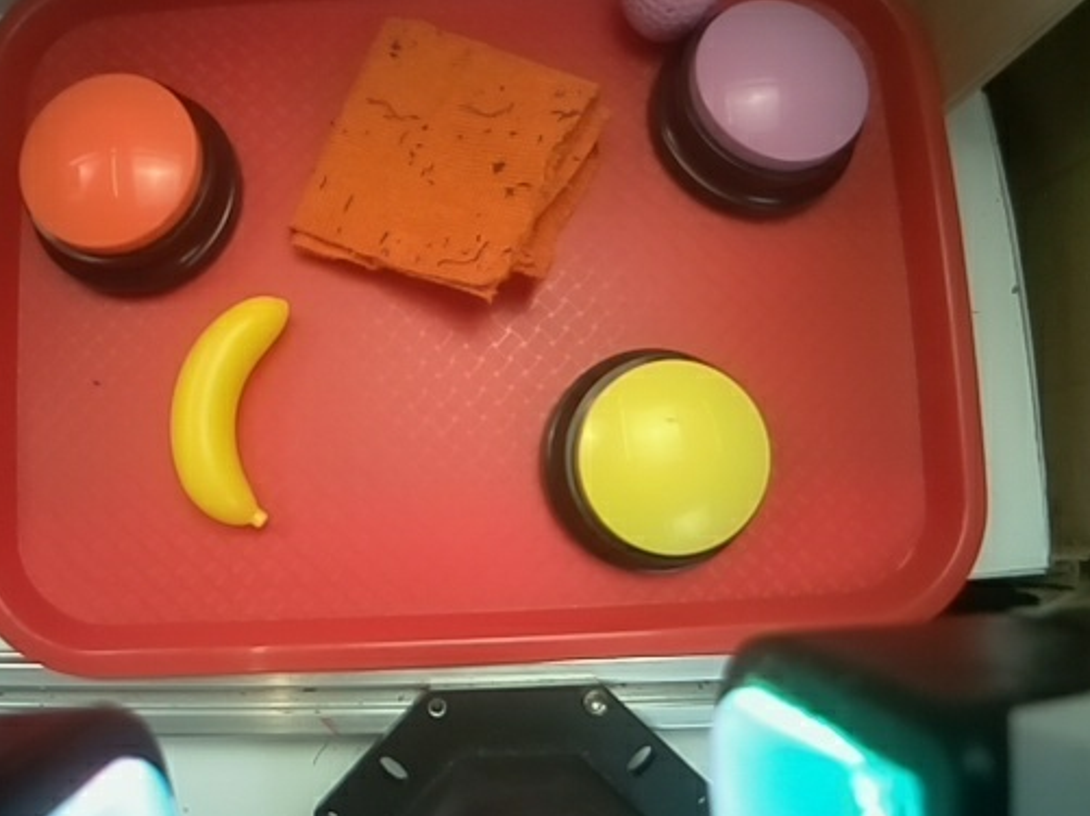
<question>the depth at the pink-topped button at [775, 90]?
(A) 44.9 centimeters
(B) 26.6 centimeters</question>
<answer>B</answer>
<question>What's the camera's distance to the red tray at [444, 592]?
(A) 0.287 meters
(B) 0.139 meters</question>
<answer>A</answer>
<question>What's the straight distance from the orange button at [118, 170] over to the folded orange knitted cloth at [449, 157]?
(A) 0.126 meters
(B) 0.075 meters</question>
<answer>A</answer>
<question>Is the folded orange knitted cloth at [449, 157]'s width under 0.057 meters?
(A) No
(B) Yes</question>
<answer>A</answer>
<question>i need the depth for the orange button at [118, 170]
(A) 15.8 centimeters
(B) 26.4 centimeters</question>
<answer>B</answer>
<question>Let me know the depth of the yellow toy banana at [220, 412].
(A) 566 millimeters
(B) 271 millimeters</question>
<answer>B</answer>
